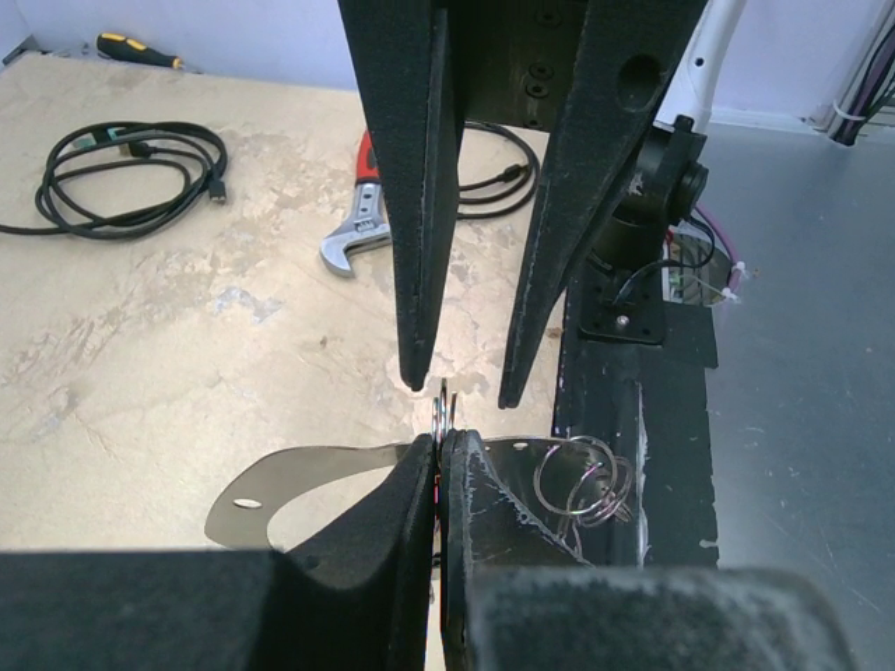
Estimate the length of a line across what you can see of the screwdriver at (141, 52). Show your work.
True size ≈ 10.9 cm
Opposite edges: (96, 43), (181, 60)
Size in pixels = √((181 − 96)² + (60 − 43)²) = 87 px
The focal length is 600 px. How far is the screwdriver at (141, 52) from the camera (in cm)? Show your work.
Depth = focal length × true size ÷ size in pixels = 600 × 10.9 ÷ 87 = 75.2 cm
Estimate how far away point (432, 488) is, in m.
0.12
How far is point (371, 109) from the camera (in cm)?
11.4
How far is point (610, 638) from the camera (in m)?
0.03
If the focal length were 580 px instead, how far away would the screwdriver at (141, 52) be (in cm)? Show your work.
Depth = focal length × true size ÷ size in pixels = 580 × 10.9 ÷ 87 = 72.7 cm
